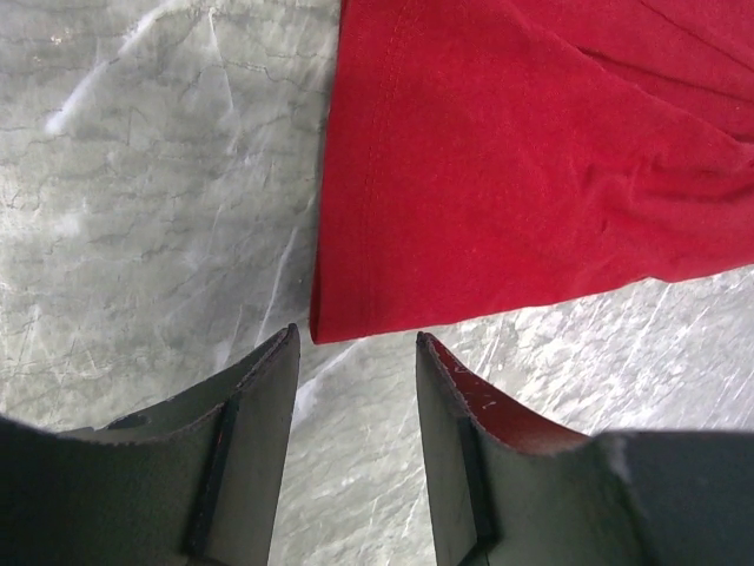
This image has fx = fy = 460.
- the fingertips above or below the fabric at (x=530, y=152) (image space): Below
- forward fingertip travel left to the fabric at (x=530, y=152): 102mm
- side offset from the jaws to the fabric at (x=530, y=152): Right 76mm
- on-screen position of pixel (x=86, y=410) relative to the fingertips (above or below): Below
